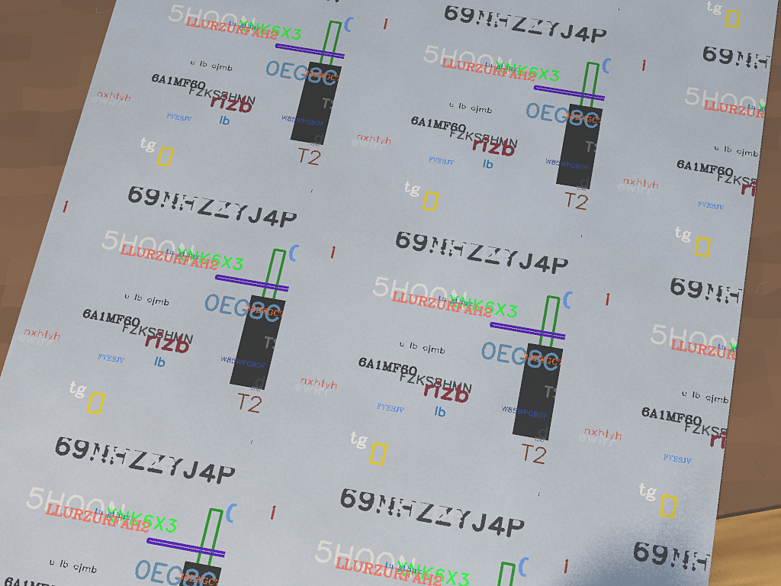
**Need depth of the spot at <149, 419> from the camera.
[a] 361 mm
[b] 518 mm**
b

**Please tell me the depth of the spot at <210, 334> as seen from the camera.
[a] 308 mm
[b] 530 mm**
b

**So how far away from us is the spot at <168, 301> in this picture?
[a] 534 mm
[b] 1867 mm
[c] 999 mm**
a

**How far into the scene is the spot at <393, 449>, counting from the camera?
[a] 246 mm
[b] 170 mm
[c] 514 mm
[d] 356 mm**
c

